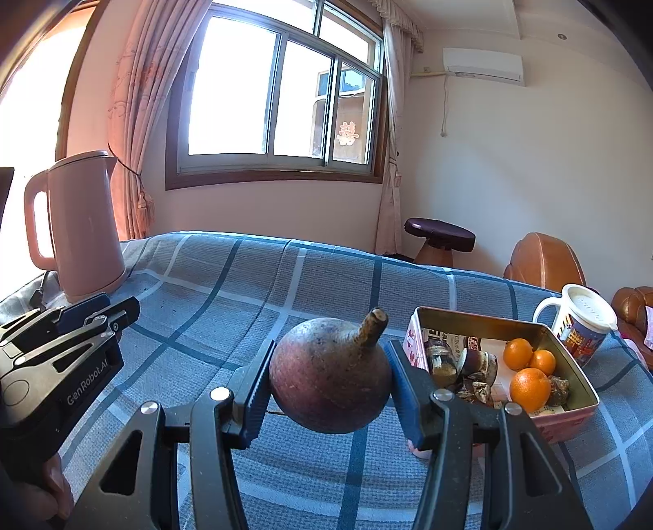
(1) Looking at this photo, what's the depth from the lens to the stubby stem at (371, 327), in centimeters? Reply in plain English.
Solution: The stubby stem at (371, 327) appears at a camera distance of 8.2 cm.
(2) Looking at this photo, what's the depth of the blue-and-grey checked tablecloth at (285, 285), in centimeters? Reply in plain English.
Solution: The blue-and-grey checked tablecloth at (285, 285) appears at a camera distance of 32.6 cm.
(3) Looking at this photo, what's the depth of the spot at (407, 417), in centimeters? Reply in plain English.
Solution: The spot at (407, 417) appears at a camera distance of 7.4 cm.
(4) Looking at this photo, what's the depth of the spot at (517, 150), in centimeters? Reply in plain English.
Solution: The spot at (517, 150) appears at a camera distance of 152.0 cm.
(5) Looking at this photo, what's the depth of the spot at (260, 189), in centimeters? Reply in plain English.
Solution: The spot at (260, 189) appears at a camera distance of 129.8 cm.
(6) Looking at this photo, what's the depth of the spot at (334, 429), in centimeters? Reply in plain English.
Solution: The spot at (334, 429) appears at a camera distance of 8.1 cm.
